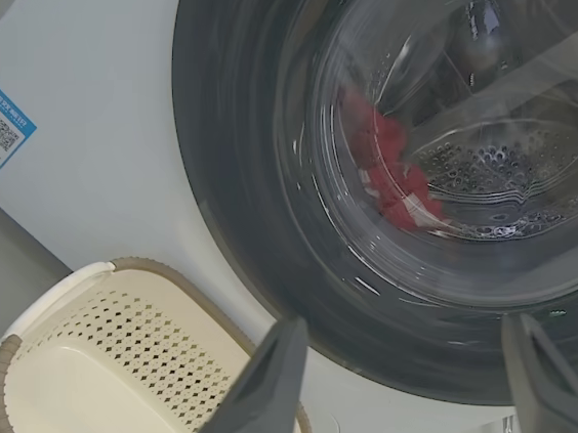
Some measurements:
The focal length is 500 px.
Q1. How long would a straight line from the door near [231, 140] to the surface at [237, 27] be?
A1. Approx. 7.9cm

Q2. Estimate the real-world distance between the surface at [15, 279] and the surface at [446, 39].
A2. Approx. 46.7cm

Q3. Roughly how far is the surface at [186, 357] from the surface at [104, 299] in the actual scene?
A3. Approx. 9.5cm

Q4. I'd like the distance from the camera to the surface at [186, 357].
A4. Approx. 51.2cm

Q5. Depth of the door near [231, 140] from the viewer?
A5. Approx. 40.0cm

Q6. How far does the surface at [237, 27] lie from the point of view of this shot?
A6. Approx. 36.5cm

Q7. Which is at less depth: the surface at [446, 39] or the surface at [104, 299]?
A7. The surface at [446, 39]

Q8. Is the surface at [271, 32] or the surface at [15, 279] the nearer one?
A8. The surface at [271, 32]

